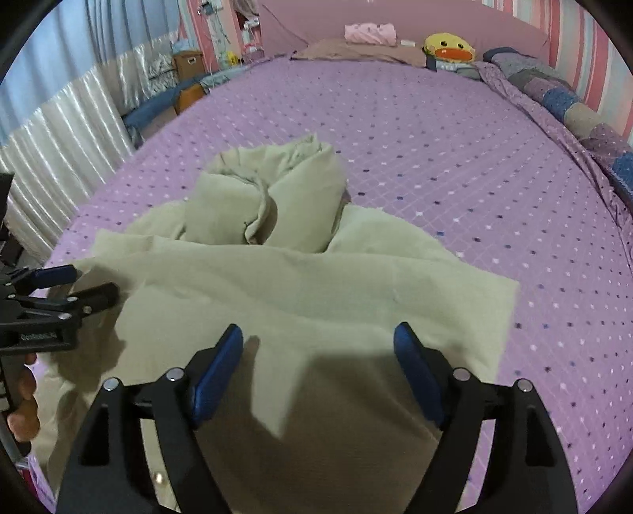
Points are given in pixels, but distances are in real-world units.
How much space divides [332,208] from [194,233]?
0.140 metres

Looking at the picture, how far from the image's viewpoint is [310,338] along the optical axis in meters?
0.123

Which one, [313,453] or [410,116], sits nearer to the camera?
[313,453]

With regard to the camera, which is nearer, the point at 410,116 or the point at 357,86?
the point at 410,116

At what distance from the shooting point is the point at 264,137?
434 millimetres

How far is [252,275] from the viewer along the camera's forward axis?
5.81 inches

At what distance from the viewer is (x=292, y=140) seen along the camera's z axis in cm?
41.4

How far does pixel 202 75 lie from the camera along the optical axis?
1328mm

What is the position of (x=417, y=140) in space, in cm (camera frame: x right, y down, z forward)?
(18.4, -22.1, 38.8)

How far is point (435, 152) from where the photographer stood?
0.365 meters

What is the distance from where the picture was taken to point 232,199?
0.699 feet

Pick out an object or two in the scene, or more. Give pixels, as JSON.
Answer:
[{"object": "patchwork quilt", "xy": [553, 95]}, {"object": "yellow duck plush", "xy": [449, 50]}, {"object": "cardboard box", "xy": [188, 63]}]

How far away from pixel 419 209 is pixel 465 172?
14.1 centimetres

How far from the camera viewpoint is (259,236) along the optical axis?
8.22 inches

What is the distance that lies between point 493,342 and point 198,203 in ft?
0.928

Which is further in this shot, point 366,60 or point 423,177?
point 366,60

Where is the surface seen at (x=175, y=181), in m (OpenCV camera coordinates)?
(-0.272, -0.150, 0.392)

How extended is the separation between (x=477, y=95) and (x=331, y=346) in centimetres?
99.8
